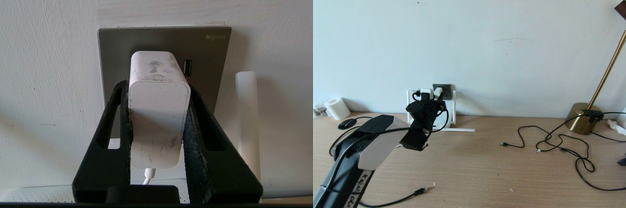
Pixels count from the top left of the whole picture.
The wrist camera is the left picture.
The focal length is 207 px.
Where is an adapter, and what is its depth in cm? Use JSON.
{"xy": [159, 107], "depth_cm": 10.4}
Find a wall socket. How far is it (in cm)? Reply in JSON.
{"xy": [206, 62], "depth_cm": 14.3}
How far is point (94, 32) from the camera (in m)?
0.138
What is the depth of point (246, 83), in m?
0.151
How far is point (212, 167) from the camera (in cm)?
7.3
